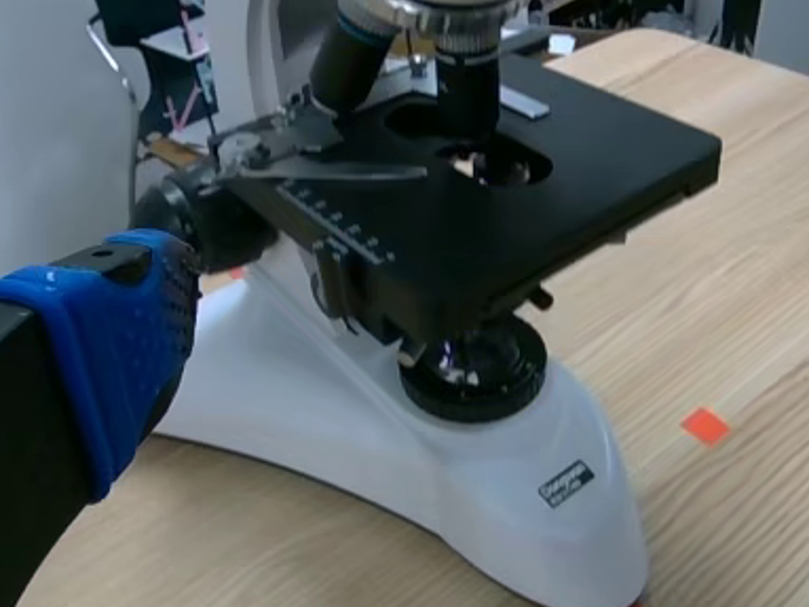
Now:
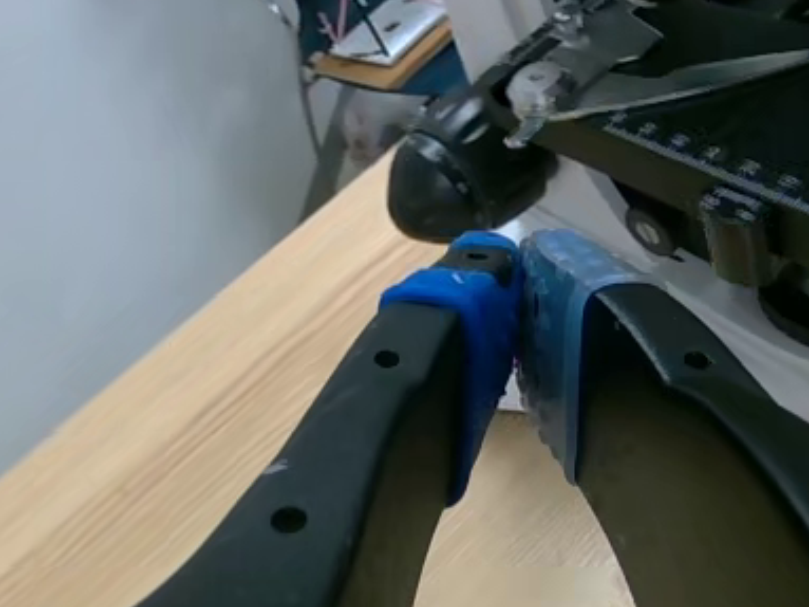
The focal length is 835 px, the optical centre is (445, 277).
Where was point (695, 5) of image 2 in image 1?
[377, 129]
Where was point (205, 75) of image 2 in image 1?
[39, 124]
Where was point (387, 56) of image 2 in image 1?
hidden
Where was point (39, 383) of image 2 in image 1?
out of view
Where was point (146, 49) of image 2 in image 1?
out of view
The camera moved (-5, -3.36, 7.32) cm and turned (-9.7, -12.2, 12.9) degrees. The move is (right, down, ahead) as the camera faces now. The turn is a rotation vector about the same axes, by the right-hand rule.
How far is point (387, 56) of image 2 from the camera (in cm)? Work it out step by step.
Match in image 1: hidden, so can't triangulate
Depth by eye ≈ 120.1 cm
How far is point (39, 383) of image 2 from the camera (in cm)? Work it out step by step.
Match in image 1: out of view, so can't triangulate
Depth by eye ≈ 124.9 cm
